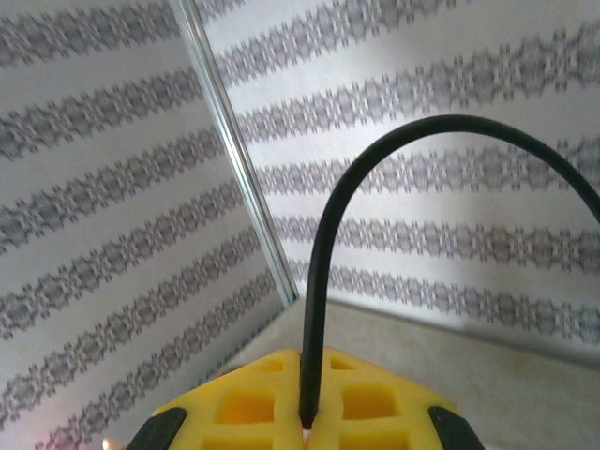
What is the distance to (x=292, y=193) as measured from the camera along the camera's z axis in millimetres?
882

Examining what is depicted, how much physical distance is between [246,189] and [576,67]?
0.693 meters

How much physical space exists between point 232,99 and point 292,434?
886mm

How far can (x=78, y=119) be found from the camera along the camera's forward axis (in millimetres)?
669

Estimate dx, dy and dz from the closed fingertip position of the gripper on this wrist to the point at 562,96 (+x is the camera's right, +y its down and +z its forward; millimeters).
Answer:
(332, -204, 368)

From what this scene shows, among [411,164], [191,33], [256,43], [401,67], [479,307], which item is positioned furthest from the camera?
[191,33]

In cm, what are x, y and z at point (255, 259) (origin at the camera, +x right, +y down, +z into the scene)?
(-12.0, 8.1, 99.1)

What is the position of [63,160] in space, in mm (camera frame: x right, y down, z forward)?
(-426, -123, 657)

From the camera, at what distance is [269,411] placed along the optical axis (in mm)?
72

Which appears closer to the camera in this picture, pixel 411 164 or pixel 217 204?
pixel 411 164

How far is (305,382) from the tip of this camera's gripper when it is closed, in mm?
23

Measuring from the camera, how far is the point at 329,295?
97.4cm

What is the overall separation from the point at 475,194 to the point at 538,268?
0.502 ft

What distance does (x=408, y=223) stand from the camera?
70.9cm

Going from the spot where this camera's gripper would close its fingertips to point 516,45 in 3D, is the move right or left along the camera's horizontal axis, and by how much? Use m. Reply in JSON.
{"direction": "right", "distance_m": 0.277}

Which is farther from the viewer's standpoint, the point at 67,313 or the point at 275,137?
the point at 275,137

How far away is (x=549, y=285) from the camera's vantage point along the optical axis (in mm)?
583

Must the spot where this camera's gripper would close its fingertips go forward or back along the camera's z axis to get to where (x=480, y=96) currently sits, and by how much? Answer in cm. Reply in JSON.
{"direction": "forward", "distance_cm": 43.0}

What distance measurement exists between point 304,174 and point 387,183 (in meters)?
0.207

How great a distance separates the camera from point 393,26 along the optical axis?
21.86 inches

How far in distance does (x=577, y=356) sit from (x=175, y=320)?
0.775 m

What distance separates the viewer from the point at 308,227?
2.960 feet

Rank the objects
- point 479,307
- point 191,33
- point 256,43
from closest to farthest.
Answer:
1. point 479,307
2. point 256,43
3. point 191,33

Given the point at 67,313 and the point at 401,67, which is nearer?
the point at 401,67

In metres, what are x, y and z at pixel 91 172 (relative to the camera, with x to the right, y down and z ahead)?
(-0.394, -0.108, 0.691)

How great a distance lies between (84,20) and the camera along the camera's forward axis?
0.666m

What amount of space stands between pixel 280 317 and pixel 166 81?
62.4 centimetres
